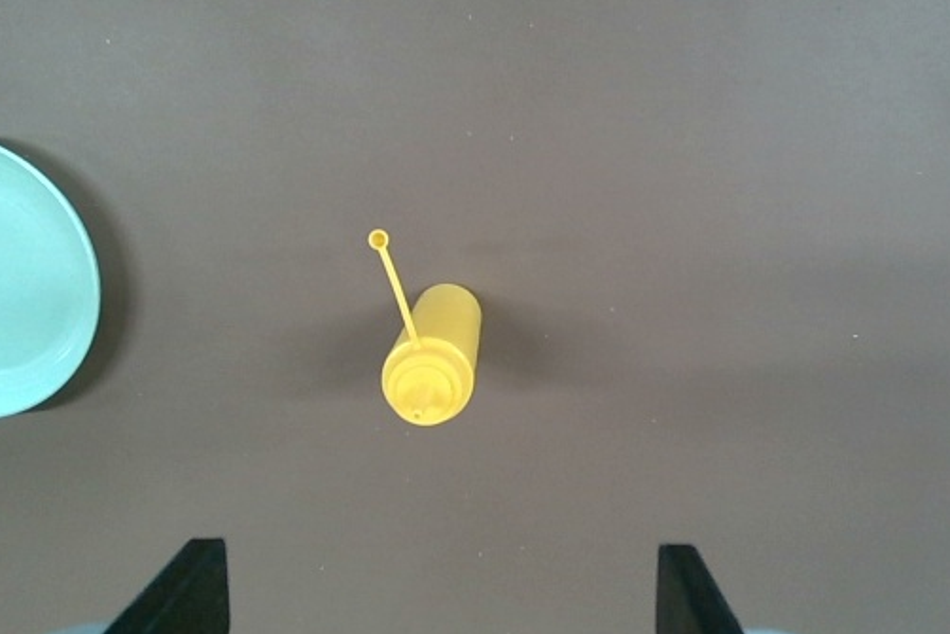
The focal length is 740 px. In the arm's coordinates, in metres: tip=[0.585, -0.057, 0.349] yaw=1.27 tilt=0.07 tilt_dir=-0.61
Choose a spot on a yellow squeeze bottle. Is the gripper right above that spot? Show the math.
Yellow squeeze bottle: at (430, 360)
Where the gripper would land: (486, 288)
Gap right in the picture ≈ -0.024 m
Gap up in the picture ≈ -0.011 m
Picture right, in the arm's axes = (cos(yaw), sin(yaw)) = (cos(1.27), sin(1.27)) = (0.296, 0.955)
Picture up, in the arm's axes = (-sin(yaw), cos(yaw)) = (-0.955, 0.296)
Move = gap right × picture right + gap up × picture up = -0.024 × (0.296, 0.955) + (-0.011) × (-0.955, 0.296) = (0.003, -0.026) m
Goal = tip + move = (0.585, -0.057) + (0.003, -0.026) = (0.588, -0.083) m
Distance to move = √(0.003² + (-0.026)²) = 0.026 m
Lined up (within 0.02 m)? 0.026 ≥ 0.02, so no
